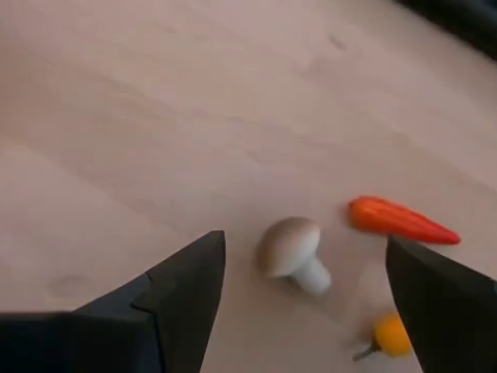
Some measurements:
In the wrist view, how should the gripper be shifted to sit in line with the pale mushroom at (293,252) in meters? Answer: 0.004 to the left, 0.019 down
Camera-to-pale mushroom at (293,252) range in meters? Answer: 0.142
